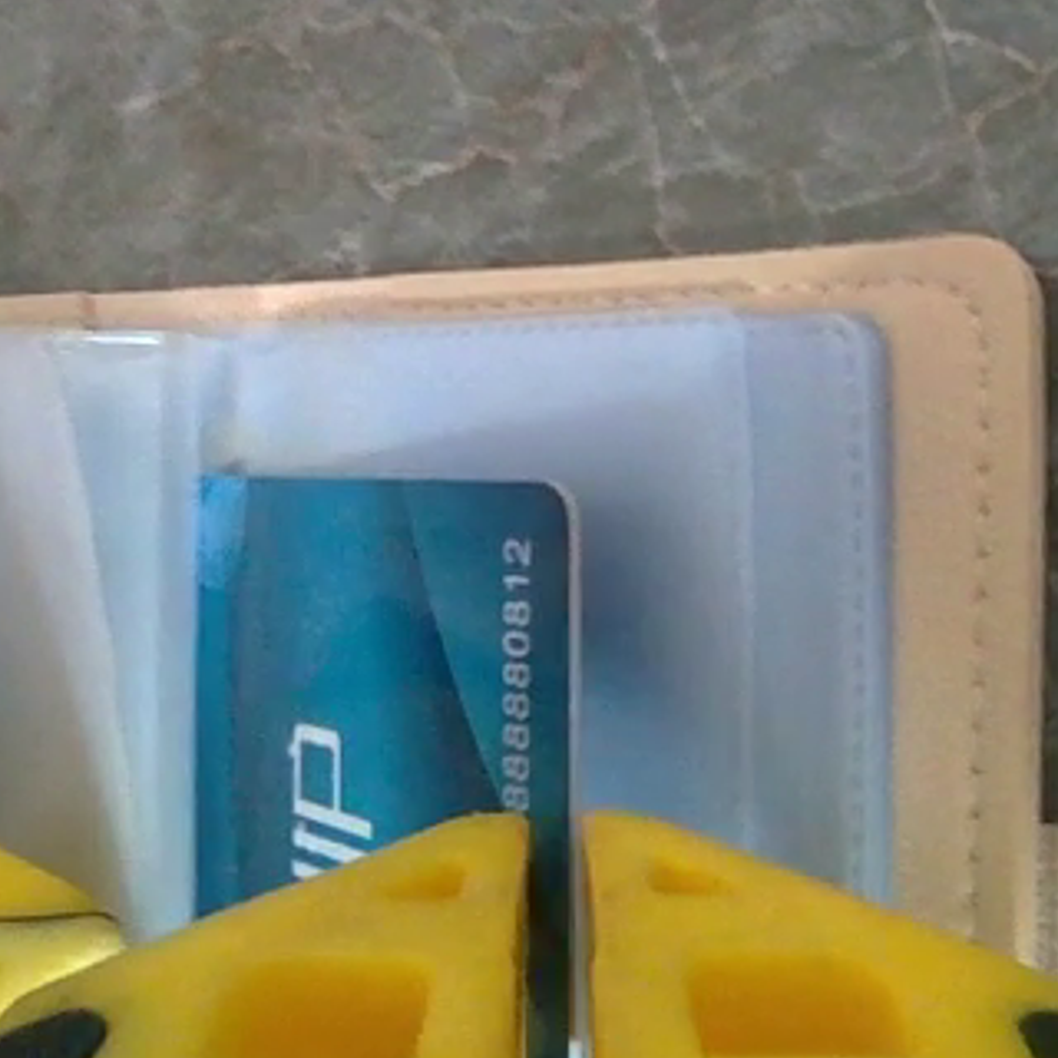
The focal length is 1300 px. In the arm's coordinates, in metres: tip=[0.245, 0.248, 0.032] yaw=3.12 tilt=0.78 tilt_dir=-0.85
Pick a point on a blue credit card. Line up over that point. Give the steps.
Blue credit card: at (385, 623)
Spot straight below the gripper: (671, 827)
Error right in the picture ≈ -0.018 m
Error up in the picture ≈ 0.017 m
Picture right, in the arm's axes = (cos(yaw), sin(yaw)) = (cos(3.12), sin(3.12)) = (-1.000, 0.022)
Picture up, in the arm's axes = (-sin(yaw), cos(yaw)) = (-0.022, -1.000)
Move = error right * picture right + error up * picture up = -0.018 * (-1.000, 0.022) + 0.017 * (-0.022, -1.000) = (0.018, -0.017) m
New position = tip + move = (0.245, 0.248) + (0.018, -0.017) = (0.263, 0.231) m
Distance to move = sqrt(0.018^2 + (-0.017)^2) = 0.025 m
Already lined up (within 0.02 m)? 0.025 >= 0.02, so no
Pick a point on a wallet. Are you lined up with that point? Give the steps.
Wallet: at (788, 441)
Spot straight below the gripper: (671, 827)
Error right in the picture ≈ 0.011 m
Error up in the picture ≈ 0.031 m
Picture right, in the arm's axes = (cos(yaw), sin(yaw)) = (cos(3.12), sin(3.12)) = (-1.000, 0.022)
Picture up, in the arm's axes = (-sin(yaw), cos(yaw)) = (-0.022, -1.000)
Move = error right * picture right + error up * picture up = 0.011 * (-1.000, 0.022) + 0.031 * (-0.022, -1.000) = (-0.012, -0.031) m
New position = tip + move = (0.245, 0.248) + (-0.012, -0.031) = (0.233, 0.217) m
Distance to move = sqrt((-0.012)^2 + (-0.031)^2) = 0.033 m
Lined up (within 0.02 m)? 0.033 >= 0.02, so no
